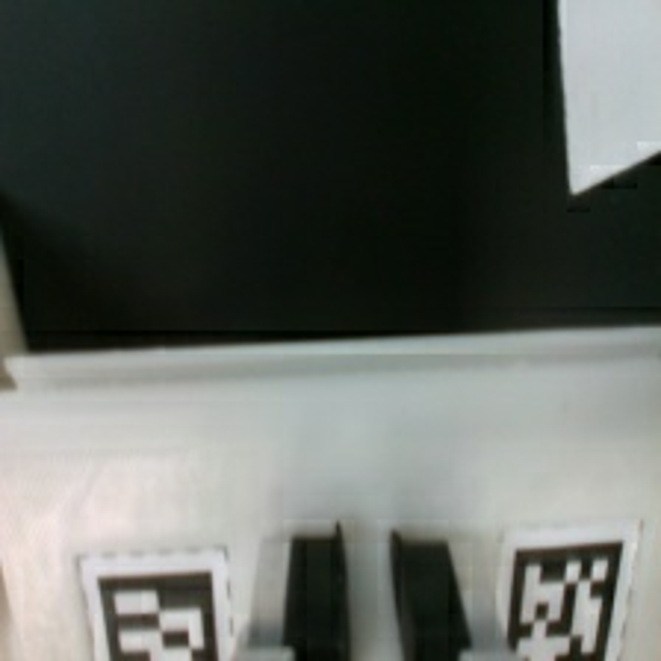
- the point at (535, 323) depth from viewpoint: 14.9 centimetres
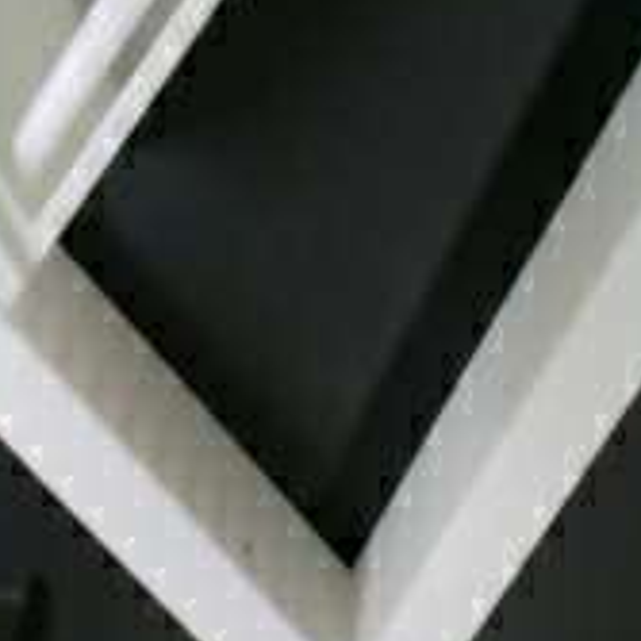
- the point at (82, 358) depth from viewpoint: 16.9 centimetres
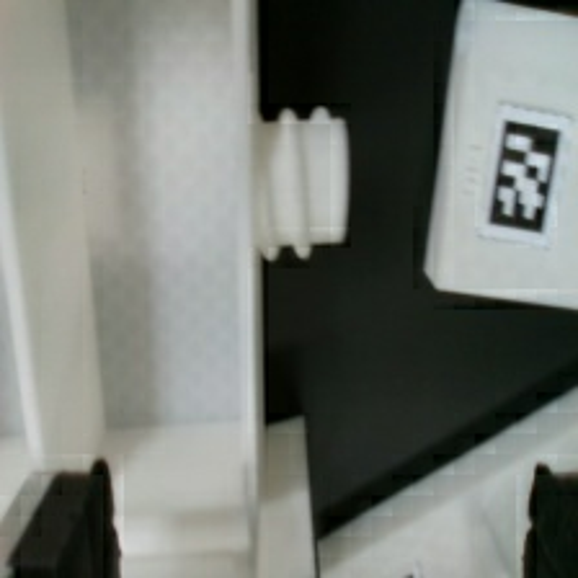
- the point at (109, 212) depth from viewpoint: 14.1 centimetres
